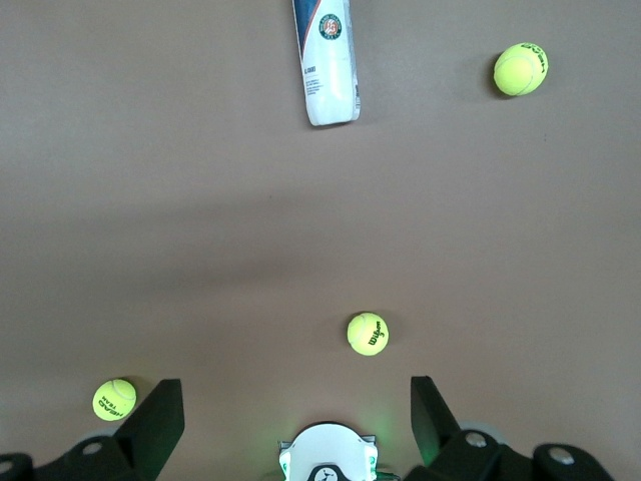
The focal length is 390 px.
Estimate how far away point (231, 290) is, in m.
0.661
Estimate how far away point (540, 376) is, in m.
0.709
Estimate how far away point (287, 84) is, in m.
0.572
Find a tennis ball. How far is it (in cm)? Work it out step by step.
Position in the image: (522, 65)
Edge pixels: (509, 47), (531, 90)
Size in pixels = √((531 - 509)² + (90 - 47)²) = 48 px
Actual size ≈ 6.5 cm
Depth = focal length × actual size / size in pixels = 390 × 6.5 / 48 = 52.8 cm
